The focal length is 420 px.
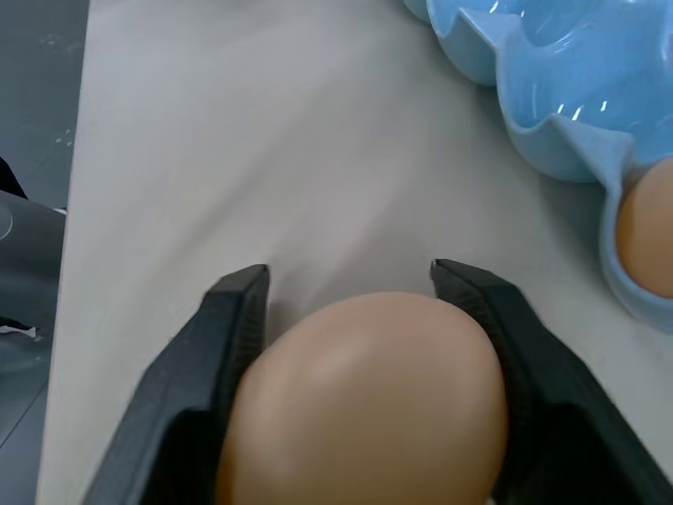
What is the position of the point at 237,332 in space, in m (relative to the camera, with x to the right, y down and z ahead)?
(-0.015, 0.014, 0.069)

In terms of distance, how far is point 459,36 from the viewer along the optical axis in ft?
0.41

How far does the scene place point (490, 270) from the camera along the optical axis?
0.341 feet

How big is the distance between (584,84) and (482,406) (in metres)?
0.11

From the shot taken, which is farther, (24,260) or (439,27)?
(24,260)

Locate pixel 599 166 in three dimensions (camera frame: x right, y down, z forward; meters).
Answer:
(0.056, -0.017, 0.086)

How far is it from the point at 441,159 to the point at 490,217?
0.085 ft

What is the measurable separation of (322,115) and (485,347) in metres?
0.10

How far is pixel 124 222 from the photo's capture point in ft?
0.40

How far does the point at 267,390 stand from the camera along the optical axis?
6.3 centimetres

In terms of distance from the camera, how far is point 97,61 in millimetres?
179

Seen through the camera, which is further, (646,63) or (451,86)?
(451,86)

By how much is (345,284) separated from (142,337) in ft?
0.17

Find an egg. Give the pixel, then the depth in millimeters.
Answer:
(368,399), 60 millimeters

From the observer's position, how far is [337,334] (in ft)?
0.22

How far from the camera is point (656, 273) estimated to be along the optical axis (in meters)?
0.08

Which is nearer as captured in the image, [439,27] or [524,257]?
[524,257]

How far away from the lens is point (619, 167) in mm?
86
